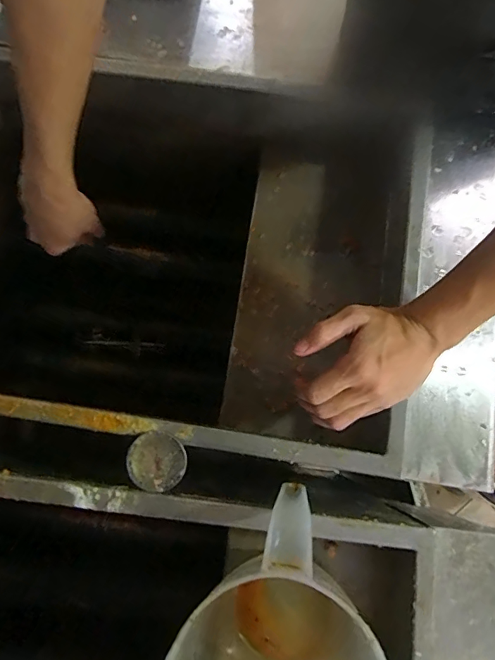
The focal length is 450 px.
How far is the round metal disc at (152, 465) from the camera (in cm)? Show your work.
Opposite edges: (156, 431), (156, 493)
Physical size ≈ 5.6 cm
Size in pixels = 493 - 431 = 62 px
Distance from the camera = focal length * physical size / size in pixels = 450 * 5.6 / 62 = 40.6 cm
